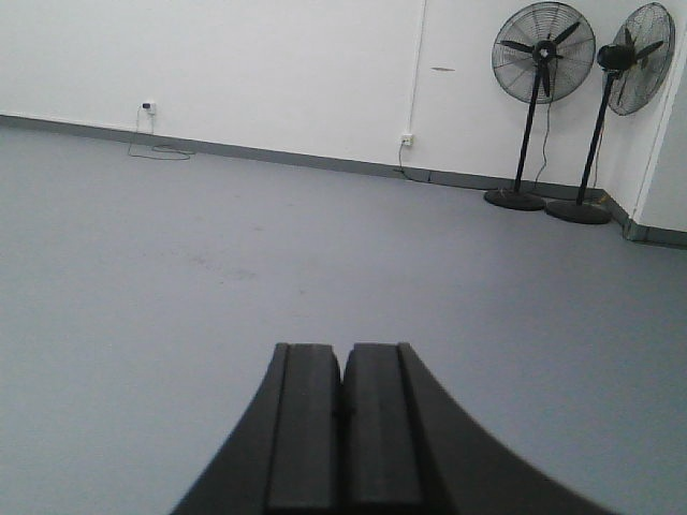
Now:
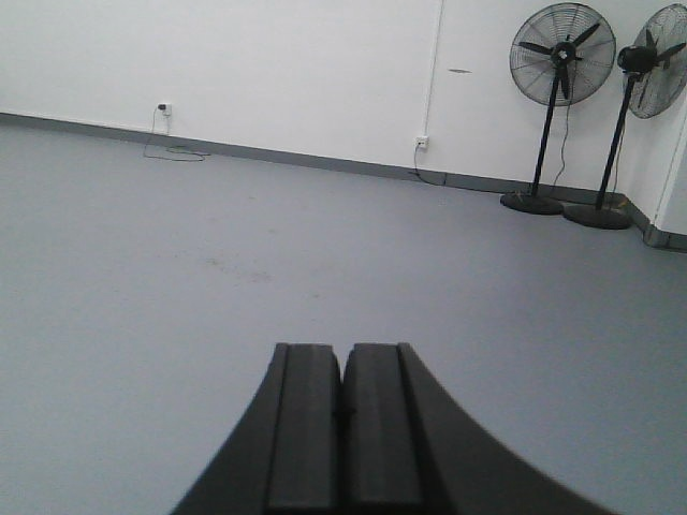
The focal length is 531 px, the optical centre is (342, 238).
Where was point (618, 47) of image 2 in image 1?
[598, 45]
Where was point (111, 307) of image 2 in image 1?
[97, 306]
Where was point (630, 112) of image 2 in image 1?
[610, 109]
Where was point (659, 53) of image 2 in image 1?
[637, 51]
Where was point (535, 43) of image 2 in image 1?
[516, 41]
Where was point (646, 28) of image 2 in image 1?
[625, 26]
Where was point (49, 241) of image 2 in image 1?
[34, 241]
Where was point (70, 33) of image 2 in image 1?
[52, 32]
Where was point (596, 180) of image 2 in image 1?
[577, 176]
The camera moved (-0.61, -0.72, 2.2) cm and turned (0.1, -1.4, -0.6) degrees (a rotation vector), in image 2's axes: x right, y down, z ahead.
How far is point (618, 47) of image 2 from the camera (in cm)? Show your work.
Same point in image 1: (598, 45)
Lens distortion: small
Corrected for the turn = (598, 45) rotated by (-0.1, 1.4, 0.6) degrees = (616, 46)
Parallax in x = 616 - 618 = -2 px, too small to triangulate
Depth ~ 337.2 cm
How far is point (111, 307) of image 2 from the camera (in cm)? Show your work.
Same point in image 1: (97, 306)
Lens distortion: small
Corrected for the turn = (97, 306) rotated by (-0.1, 1.4, 0.6) degrees = (112, 304)
Parallax in y = 304 - 307 = -3 px, too small to triangulate
Depth ~ 191.6 cm
